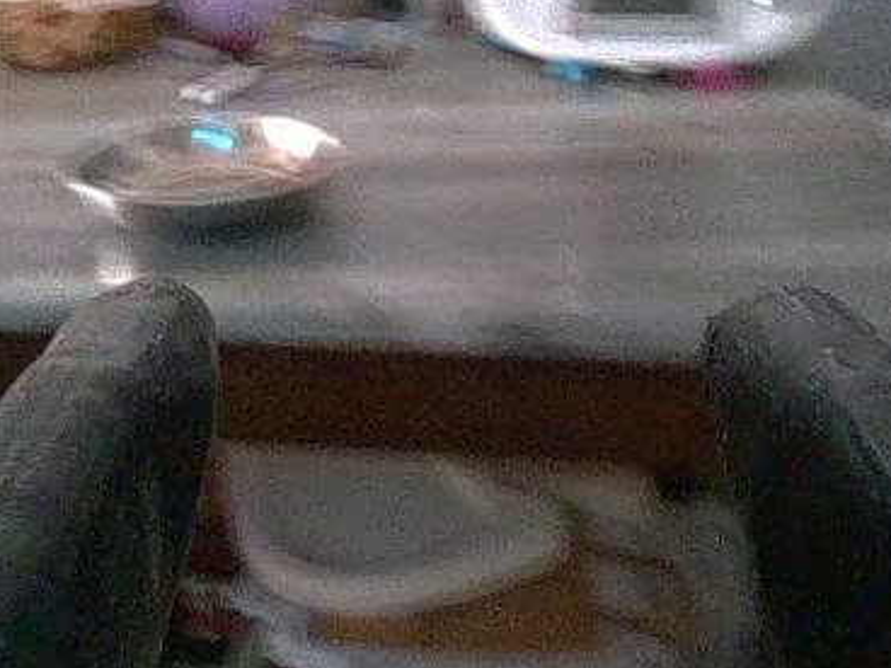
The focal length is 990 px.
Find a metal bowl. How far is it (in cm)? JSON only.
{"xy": [199, 168], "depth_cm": 53.0}
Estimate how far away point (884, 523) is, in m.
0.07
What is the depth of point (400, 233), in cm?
45.3
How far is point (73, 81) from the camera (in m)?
0.74
